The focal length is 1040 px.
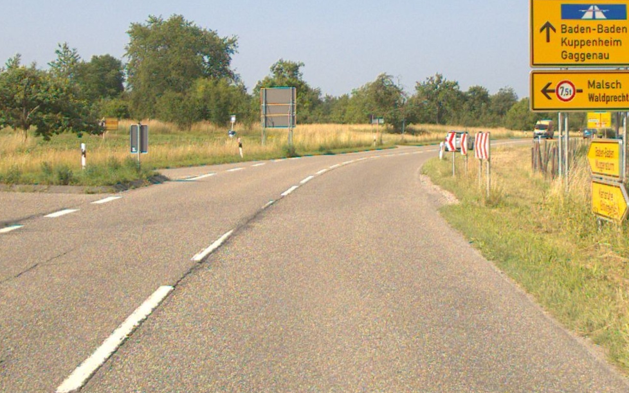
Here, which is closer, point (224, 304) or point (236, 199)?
point (224, 304)

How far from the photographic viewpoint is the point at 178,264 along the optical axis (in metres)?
12.0

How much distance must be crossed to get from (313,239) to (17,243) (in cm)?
410

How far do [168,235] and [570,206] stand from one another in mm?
6354

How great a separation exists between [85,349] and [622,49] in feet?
43.8

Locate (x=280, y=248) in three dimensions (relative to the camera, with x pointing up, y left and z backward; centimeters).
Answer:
(-65, 45, -1375)

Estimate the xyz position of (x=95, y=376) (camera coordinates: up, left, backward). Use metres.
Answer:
(-1.06, 1.36, -6.56)

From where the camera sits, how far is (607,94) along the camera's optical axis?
1818 centimetres

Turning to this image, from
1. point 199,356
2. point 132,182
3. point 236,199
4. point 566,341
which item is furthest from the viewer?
point 132,182

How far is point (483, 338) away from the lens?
802 cm

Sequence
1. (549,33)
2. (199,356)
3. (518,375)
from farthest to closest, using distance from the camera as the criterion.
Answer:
(549,33) → (199,356) → (518,375)

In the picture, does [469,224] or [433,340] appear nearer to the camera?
[433,340]

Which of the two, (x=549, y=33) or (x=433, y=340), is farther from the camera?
(x=549, y=33)

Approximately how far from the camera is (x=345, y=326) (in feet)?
27.5

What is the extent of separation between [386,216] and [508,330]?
37.2ft

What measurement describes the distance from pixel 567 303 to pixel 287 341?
275 centimetres

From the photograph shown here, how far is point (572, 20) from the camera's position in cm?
1804

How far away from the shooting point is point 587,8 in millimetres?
18048

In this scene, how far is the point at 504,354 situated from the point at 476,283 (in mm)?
3428

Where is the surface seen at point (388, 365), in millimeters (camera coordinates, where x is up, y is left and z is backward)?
(-1076, -496, -7024)

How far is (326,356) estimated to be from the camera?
7.25 metres

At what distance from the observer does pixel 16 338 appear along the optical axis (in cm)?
780

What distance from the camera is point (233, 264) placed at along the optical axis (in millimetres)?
12087
